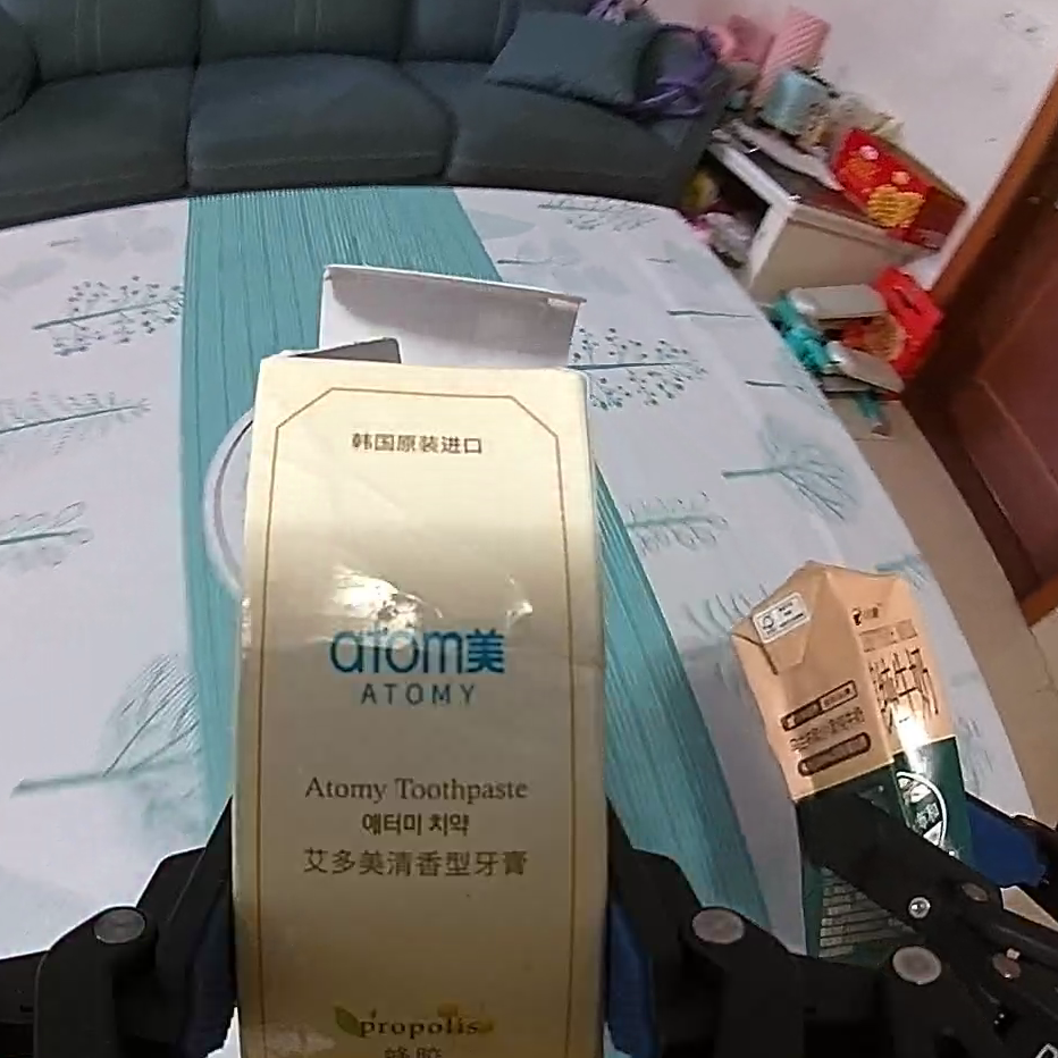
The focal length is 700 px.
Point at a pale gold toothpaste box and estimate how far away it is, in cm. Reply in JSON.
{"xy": [425, 732], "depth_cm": 9.5}
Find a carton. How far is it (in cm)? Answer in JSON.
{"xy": [855, 719], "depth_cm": 17.4}
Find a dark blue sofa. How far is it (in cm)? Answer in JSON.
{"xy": [260, 73], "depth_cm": 150.9}
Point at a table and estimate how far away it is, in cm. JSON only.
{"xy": [21, 595], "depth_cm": 32.1}
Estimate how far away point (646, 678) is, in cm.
36.0
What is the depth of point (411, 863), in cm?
9.1
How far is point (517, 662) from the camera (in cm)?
9.7
